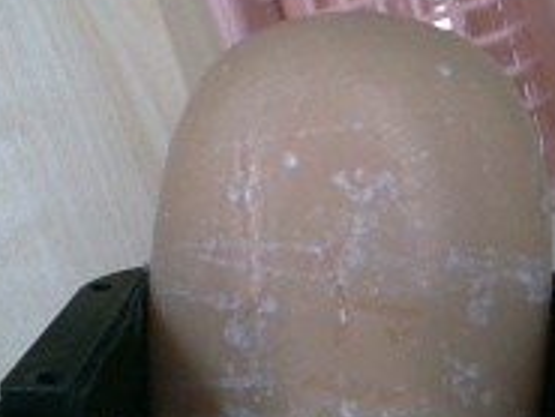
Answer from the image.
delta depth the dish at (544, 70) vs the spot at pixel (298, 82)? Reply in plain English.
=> The dish at (544, 70) is farther by 87 millimeters.
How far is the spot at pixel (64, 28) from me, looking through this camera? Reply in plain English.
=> That's 187 millimeters.
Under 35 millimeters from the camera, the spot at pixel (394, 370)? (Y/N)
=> N
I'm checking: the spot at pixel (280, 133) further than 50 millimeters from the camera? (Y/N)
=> Y
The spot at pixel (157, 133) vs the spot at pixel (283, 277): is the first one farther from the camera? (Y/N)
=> Y
